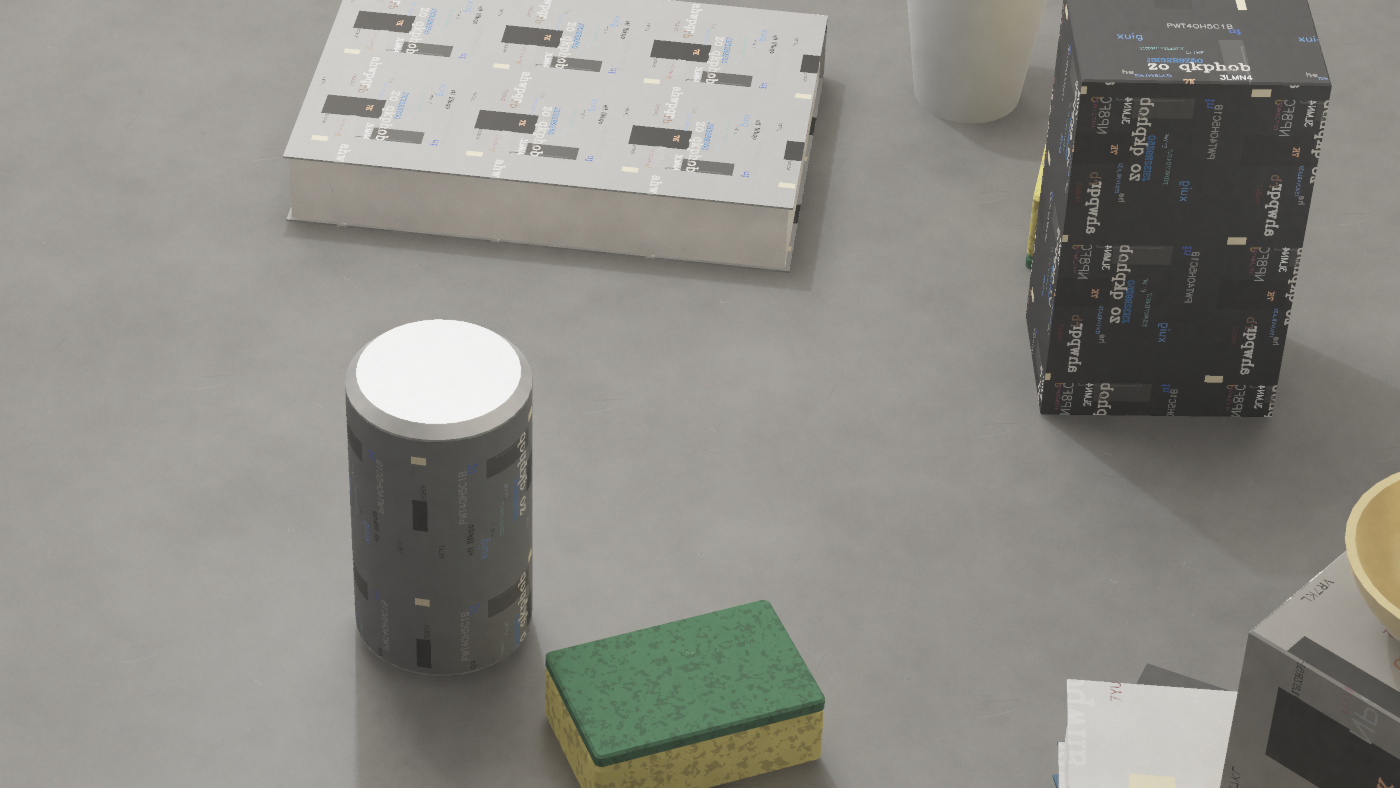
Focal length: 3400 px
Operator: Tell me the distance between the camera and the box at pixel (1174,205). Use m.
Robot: 1.31 metres, roughly.
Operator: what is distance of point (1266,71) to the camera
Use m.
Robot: Its depth is about 1.28 metres.
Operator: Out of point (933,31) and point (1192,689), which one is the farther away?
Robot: Point (933,31) is further away.
